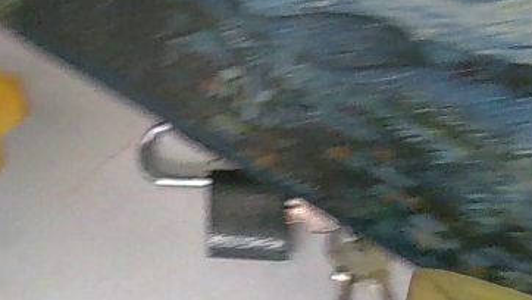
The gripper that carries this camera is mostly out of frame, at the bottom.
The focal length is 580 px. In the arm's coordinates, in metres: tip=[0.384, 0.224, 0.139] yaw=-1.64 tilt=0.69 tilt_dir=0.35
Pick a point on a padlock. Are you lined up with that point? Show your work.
Padlock: at (247, 213)
Going straight down, the gripper lands at: (297, 235)
Gap right in the picture: about -0.017 m
Gap up in the picture: about 0.008 m
Picture right, in the arm's axes = (cos(yaw), sin(yaw)) = (cos(-1.64), sin(-1.64)) = (-0.069, -0.998)
Picture up, in the arm's axes = (-sin(yaw), cos(yaw)) = (0.998, -0.069)
Move = gap right * picture right + gap up * picture up = -0.017 * (-0.069, -0.998) + 0.008 * (0.998, -0.069) = (0.009, 0.016) m
Goal = tip + move = (0.384, 0.224) + (0.009, 0.016) = (0.393, 0.240) m
Distance to move = sqrt(0.009^2 + 0.016^2) = 0.018 m
Lined up (within 0.02 m)? 0.018 < 0.02, so yes
